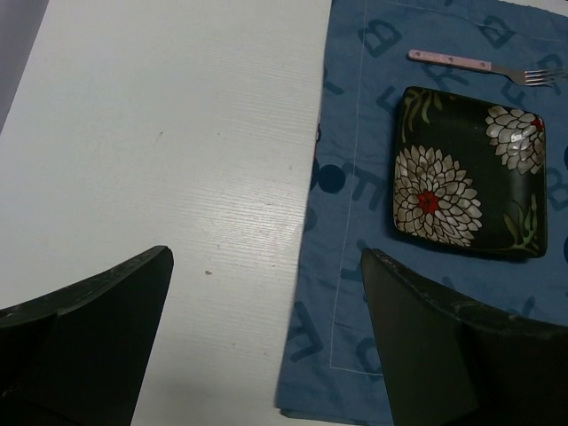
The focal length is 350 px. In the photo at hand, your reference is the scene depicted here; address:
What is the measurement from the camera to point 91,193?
1.242ft

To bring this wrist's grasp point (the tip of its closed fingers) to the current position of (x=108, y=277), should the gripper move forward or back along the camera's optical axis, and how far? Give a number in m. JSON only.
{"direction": "back", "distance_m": 0.043}

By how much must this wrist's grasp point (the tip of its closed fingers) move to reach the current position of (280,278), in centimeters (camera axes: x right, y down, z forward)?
(0.9, 5.1, 23.3)

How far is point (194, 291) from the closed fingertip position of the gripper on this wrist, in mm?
243

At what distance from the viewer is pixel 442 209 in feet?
1.360

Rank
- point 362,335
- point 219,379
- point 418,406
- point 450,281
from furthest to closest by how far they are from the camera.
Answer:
point 450,281, point 362,335, point 219,379, point 418,406

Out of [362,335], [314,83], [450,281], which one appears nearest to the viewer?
[362,335]

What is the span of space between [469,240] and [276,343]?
0.822 ft

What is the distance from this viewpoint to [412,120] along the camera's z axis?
427 millimetres

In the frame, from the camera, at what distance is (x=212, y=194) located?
1.291ft

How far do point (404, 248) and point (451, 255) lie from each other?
0.194ft

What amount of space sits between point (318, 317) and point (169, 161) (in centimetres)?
24.0

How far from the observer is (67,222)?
36.9 centimetres

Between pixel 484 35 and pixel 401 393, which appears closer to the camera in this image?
pixel 401 393

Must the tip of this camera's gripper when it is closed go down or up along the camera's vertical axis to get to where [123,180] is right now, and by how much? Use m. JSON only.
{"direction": "up", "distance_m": 0.056}

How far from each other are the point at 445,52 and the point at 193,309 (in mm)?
462

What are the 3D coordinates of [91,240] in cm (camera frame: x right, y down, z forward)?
(-19.7, 2.5, 36.8)

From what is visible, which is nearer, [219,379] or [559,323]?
[219,379]

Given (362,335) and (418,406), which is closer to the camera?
(418,406)

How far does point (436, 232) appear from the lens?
0.401 meters

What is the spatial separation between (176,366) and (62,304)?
0.304 metres

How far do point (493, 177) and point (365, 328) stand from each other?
252 mm

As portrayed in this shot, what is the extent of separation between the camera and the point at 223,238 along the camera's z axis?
385 millimetres

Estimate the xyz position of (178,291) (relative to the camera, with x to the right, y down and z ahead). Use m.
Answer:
(-0.104, 0.079, 0.368)

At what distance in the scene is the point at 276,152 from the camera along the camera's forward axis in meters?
0.413

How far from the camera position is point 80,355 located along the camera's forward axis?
0.276 ft

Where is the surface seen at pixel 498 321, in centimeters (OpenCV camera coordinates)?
(4.6, 2.2, 7.2)
